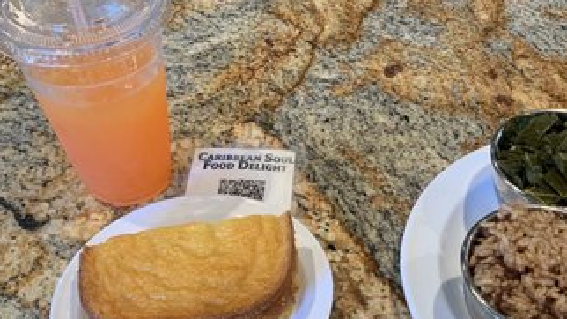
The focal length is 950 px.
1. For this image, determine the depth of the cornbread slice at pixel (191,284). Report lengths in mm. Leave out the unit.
497
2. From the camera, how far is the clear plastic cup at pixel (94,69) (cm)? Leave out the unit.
52.7
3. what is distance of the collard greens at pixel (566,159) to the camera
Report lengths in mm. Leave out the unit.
562
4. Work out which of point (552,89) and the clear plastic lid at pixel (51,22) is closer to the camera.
clear plastic lid at pixel (51,22)
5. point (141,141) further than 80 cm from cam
Nope
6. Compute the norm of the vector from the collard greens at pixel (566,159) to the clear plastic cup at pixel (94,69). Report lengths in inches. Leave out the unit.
10.9
